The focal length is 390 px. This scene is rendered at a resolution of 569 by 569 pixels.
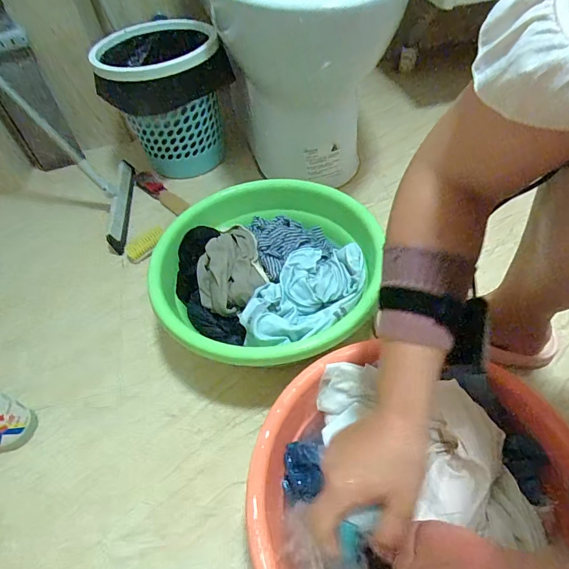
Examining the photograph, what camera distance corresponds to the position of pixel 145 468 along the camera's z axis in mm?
536

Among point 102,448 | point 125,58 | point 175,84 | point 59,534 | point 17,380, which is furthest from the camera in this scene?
point 125,58

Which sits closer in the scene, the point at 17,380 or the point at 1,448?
the point at 1,448

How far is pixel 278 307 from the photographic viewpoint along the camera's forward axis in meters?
0.565

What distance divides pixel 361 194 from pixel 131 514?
71.5 centimetres

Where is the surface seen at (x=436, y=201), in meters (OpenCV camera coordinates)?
(0.130, -0.071, 0.332)

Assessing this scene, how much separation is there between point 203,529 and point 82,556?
15.0cm

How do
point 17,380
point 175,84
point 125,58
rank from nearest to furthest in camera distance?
1. point 17,380
2. point 175,84
3. point 125,58

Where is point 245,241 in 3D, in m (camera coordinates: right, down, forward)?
(-0.064, -0.070, 0.633)

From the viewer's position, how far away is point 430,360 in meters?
0.327

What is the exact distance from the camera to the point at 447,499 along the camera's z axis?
0.369m

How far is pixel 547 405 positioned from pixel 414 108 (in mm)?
740

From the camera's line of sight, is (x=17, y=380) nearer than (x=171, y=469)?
No

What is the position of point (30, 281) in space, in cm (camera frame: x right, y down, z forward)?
(-50.0, -0.6, 76.2)

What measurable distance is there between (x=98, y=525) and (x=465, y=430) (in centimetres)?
46.2

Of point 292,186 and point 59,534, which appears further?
point 292,186

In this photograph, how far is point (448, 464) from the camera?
0.390 meters

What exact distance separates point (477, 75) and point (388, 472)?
294 millimetres

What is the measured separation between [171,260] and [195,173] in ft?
1.319

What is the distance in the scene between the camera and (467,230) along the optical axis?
12.98 inches

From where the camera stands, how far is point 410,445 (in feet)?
1.037

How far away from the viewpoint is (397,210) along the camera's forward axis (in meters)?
0.354

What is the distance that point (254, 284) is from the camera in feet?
1.912
